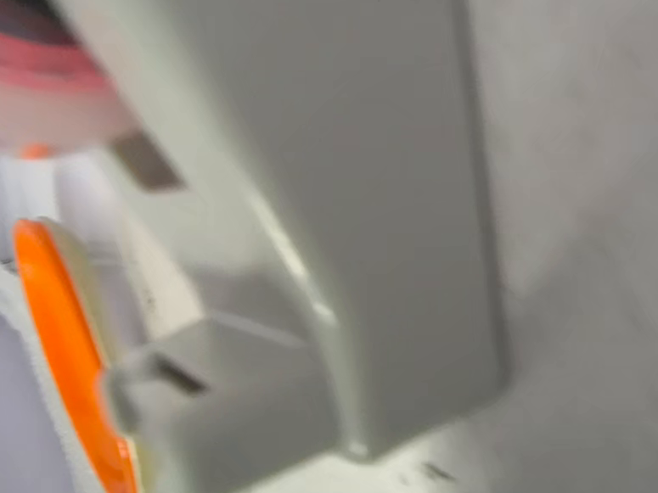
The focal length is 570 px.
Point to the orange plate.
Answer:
[77,362]

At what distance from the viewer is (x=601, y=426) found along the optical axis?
0.220 feet

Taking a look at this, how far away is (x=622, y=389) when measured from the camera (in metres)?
0.062

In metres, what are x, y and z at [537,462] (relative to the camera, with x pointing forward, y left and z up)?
(0.079, -0.030, -0.029)

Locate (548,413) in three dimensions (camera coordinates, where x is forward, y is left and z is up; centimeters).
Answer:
(7.4, -3.0, -2.1)

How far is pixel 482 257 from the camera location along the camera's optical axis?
0.072 meters

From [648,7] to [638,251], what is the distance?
22 millimetres

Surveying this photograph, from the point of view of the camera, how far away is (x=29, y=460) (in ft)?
2.582

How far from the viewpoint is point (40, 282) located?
0.316 meters

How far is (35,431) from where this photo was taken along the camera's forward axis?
2.628 ft

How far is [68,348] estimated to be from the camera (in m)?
0.338

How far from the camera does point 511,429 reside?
82mm

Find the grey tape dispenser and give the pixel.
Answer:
(305, 97)
